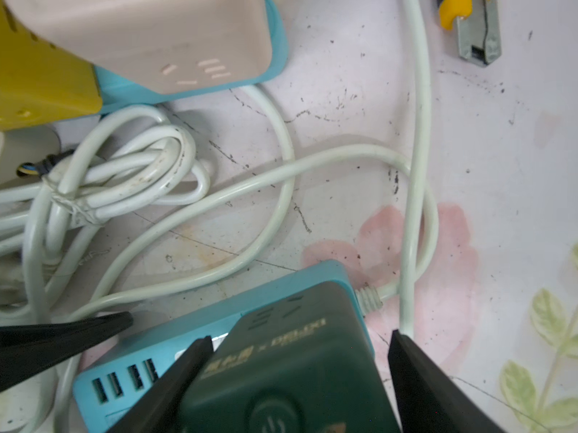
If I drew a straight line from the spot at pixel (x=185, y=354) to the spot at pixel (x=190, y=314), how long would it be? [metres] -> 0.078
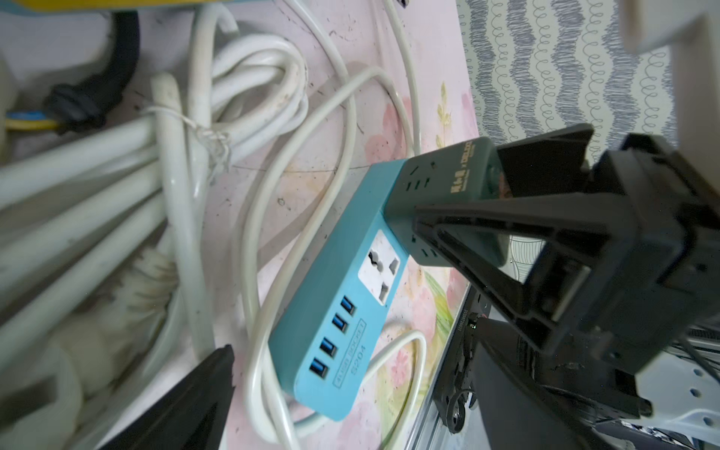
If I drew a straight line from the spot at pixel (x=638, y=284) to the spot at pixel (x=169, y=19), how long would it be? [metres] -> 0.196
